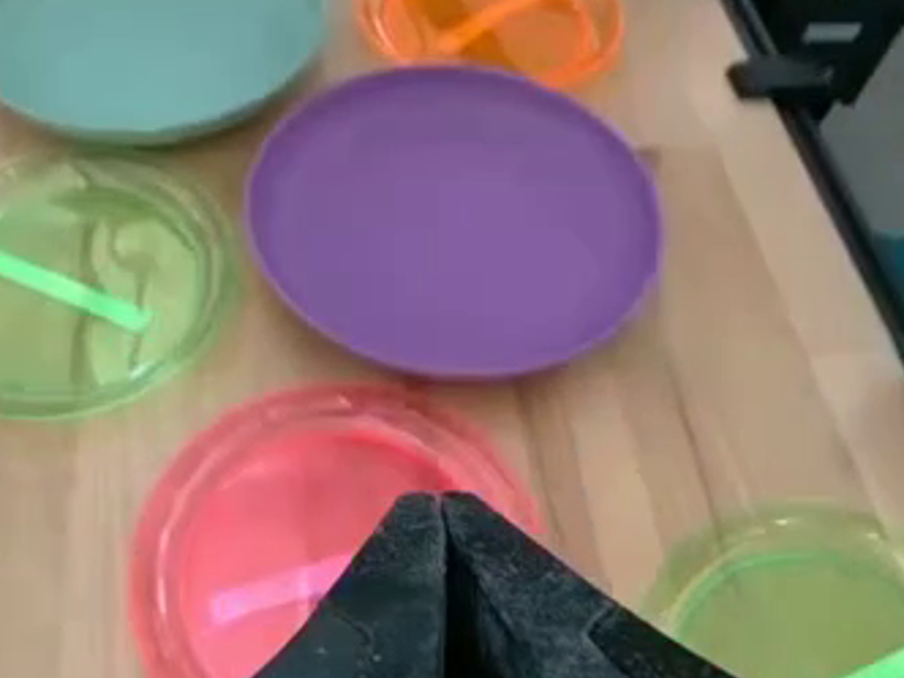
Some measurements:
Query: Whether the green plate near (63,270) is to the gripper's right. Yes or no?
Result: No.
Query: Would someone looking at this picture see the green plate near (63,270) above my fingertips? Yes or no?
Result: Yes.
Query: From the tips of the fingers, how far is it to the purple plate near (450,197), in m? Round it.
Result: Approx. 0.35 m.
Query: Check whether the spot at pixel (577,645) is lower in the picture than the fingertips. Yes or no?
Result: Yes.
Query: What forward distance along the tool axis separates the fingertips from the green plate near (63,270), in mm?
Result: Approx. 307 mm.
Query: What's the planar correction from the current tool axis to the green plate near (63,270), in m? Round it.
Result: Left: 0.15 m, down: 0.04 m.
